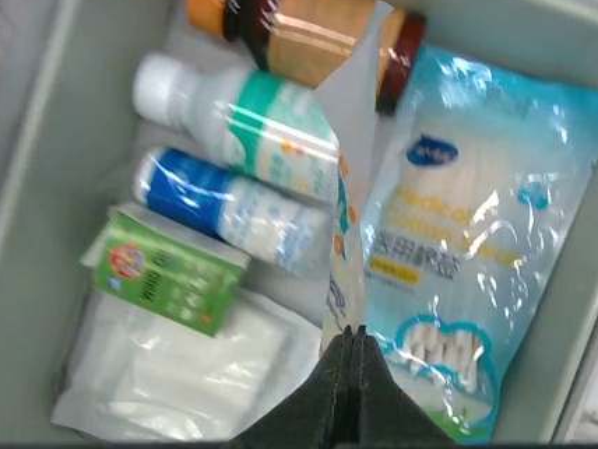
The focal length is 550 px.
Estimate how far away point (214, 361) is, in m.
0.25
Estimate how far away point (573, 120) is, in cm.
23.6
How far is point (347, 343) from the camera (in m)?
0.14
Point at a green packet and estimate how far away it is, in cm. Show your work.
Pixel: (146, 260)
Opposite edges: (97, 238), (231, 297)
Size in the image = sqrt((231 - 97)^2 + (297 - 238)^2) = 146 px
True size ≈ 6.2 cm
Distance = focal length * true size / size in the image = 550 * 6.2 / 146 = 23.4 cm
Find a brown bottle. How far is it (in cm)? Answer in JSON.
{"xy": [298, 20], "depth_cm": 21.9}
